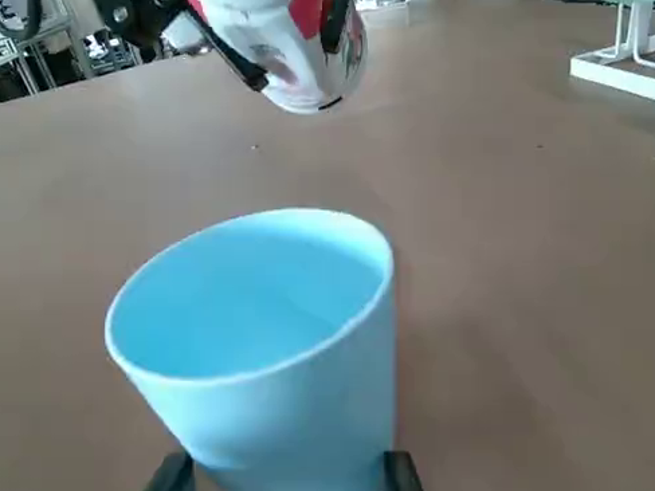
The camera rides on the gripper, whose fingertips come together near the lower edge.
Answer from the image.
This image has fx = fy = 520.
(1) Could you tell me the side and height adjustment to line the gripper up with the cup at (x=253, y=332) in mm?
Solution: left by 15 millimeters; up by 36 millimeters
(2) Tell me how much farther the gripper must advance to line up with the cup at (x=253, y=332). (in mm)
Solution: 26 millimeters
